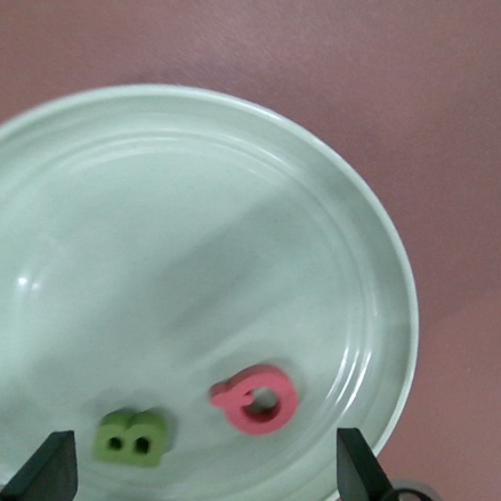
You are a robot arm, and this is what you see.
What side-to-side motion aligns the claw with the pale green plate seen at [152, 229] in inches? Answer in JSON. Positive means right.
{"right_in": -0.9}

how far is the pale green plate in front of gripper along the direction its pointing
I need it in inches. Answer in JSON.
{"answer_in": 0.8}

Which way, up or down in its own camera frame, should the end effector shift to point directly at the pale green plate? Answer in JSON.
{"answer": "up"}

